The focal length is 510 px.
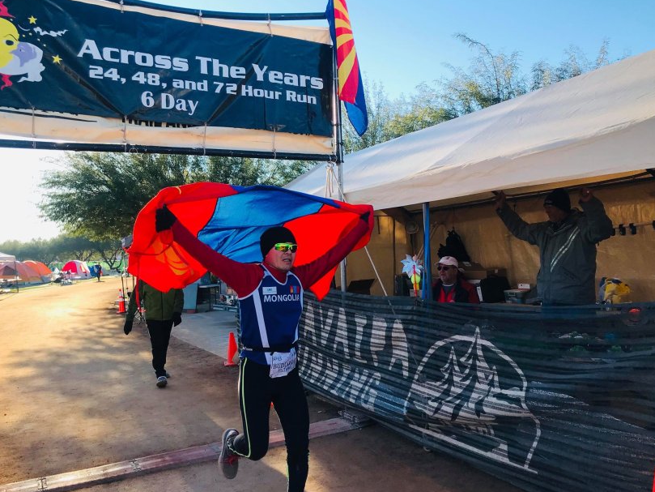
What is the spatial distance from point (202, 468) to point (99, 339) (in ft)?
34.0

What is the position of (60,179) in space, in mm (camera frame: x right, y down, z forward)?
(-11310, -2808, 21775)

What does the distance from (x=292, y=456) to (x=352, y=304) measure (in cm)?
262

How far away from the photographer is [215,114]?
6379 millimetres

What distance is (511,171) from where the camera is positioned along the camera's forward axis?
4570 millimetres

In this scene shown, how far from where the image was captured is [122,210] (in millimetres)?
21738

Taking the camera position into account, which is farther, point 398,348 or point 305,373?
point 305,373

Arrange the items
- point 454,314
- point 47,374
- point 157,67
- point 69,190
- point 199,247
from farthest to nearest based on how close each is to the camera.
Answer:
point 69,190, point 47,374, point 157,67, point 454,314, point 199,247

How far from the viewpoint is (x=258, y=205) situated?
16.5 feet

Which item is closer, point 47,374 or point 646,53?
point 646,53

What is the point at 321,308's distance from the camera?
6.78 meters

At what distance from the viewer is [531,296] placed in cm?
820

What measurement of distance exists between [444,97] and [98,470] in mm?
20856

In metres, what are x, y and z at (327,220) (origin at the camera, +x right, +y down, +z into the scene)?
(0.00, -0.26, 5.37)

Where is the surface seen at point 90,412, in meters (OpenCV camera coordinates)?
(-3.18, 2.22, 6.85)

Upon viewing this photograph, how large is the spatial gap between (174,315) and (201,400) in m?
1.56

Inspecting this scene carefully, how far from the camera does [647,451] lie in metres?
3.22

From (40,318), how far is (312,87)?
17311 mm

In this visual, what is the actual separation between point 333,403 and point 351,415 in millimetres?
679

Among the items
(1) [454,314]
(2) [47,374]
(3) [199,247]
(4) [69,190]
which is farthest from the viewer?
(4) [69,190]

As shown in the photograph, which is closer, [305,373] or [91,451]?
[91,451]

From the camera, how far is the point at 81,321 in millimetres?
18371

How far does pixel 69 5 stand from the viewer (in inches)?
225
